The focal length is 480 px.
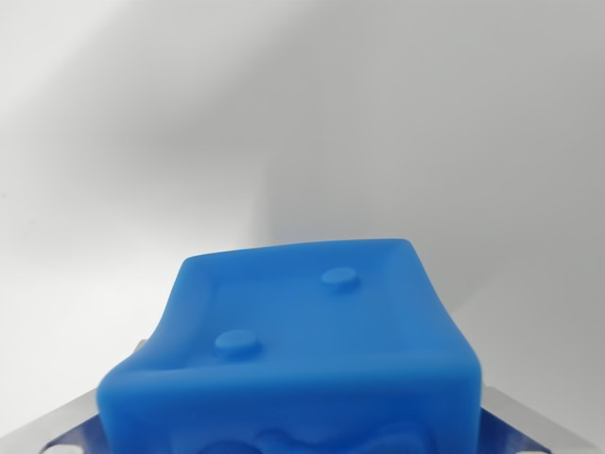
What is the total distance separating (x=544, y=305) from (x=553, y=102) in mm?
61

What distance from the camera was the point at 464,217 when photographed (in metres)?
0.140

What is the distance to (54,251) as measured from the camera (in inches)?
5.64

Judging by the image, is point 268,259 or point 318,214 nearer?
point 268,259

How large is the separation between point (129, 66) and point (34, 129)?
1.27 inches

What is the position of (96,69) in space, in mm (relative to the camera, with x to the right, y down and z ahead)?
(-57, -42, 128)

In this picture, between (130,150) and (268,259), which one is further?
(130,150)

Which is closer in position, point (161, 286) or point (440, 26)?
point (440, 26)

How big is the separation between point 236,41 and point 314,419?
0.316 feet

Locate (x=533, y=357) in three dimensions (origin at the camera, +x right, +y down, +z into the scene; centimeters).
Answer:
(7.2, 4.1, 15.5)

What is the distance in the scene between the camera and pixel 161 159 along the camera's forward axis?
13.5 centimetres

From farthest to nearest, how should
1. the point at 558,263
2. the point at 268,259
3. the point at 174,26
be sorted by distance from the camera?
the point at 558,263 → the point at 174,26 → the point at 268,259

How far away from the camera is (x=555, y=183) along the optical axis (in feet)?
0.451

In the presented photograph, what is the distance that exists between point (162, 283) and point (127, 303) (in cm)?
1.3

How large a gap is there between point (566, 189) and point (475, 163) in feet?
0.091

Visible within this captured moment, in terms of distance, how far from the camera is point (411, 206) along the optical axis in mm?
139

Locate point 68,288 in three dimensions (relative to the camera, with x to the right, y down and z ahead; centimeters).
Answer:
(-7.4, 1.8, 14.7)

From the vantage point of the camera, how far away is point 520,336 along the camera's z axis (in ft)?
0.500

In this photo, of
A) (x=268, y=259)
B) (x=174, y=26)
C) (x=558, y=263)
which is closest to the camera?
(x=268, y=259)

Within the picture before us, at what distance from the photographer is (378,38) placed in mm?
126

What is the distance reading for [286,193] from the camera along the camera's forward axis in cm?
13.8

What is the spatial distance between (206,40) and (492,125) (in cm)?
8.0

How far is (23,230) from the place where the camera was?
14.1 cm
